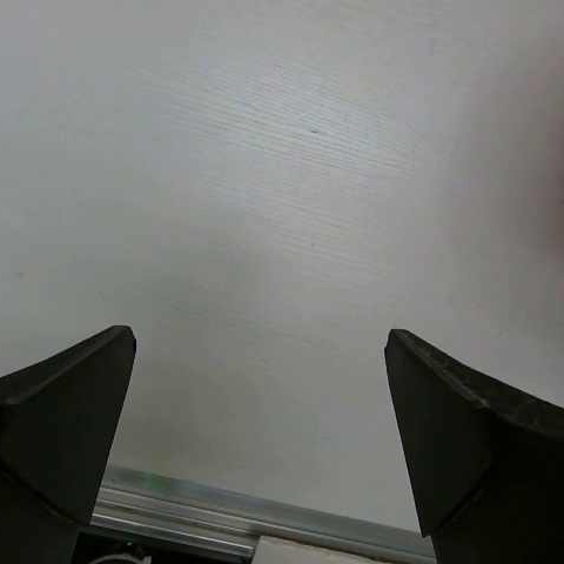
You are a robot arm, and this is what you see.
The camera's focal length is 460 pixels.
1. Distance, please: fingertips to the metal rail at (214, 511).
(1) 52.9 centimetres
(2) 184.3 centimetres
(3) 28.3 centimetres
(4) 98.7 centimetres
(3) 28.3 centimetres
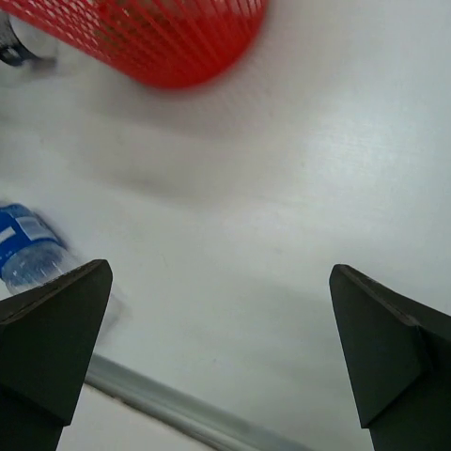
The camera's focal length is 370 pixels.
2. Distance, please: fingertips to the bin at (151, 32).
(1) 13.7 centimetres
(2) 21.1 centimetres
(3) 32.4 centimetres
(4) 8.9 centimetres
(2) 21.1 centimetres
